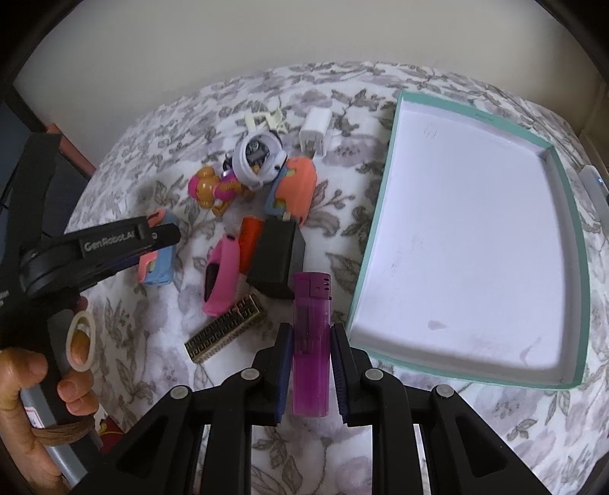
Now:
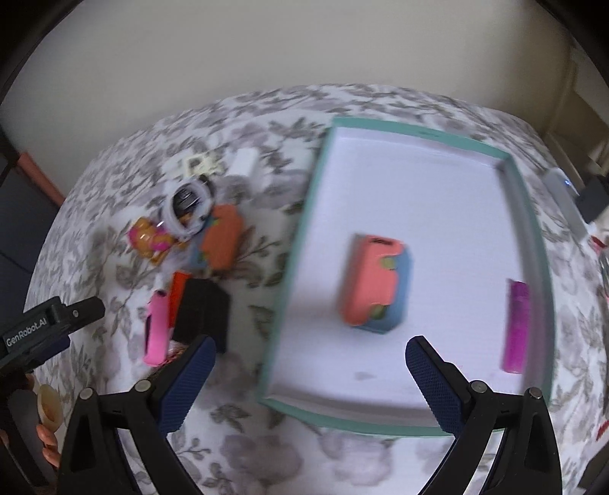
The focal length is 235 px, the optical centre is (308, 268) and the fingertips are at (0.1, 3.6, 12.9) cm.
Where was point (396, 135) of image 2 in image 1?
[455, 114]
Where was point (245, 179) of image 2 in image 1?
[320, 136]
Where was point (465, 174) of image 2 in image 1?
[514, 158]
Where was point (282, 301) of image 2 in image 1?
[369, 244]
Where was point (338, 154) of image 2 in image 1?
[407, 124]
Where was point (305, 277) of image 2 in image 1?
[383, 229]
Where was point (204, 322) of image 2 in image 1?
[286, 264]
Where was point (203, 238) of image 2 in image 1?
[277, 187]
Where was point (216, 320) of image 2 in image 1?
[295, 264]
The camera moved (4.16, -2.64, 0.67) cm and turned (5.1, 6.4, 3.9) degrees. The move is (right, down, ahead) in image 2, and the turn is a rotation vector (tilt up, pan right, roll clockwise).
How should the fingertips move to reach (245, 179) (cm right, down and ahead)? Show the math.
In image 1: (320, 136)
Lens distortion: too large to triangulate
Estimated depth ~ 20.9 cm
Right of the camera ~ -6.0 cm
Down from the camera ~ -8.5 cm
From the fingertips = (right, down, depth) - fingertips = (-6.0, -8.5, 20.9) - (0.1, 3.6, 12.9) = (-6.1, -12.1, 8.0) cm
Between the fingers? no
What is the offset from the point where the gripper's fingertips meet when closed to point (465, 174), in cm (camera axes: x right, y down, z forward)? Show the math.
In image 1: (514, 158)
Lens distortion: too large to triangulate
Estimated depth ~ 21.0 cm
Right of the camera ~ 18.1 cm
Down from the camera ~ -10.8 cm
From the fingertips = (right, down, depth) - fingertips = (18.1, -10.8, 21.0) - (0.1, 3.6, 12.9) = (18.0, -14.4, 8.1) cm
Between the fingers? no
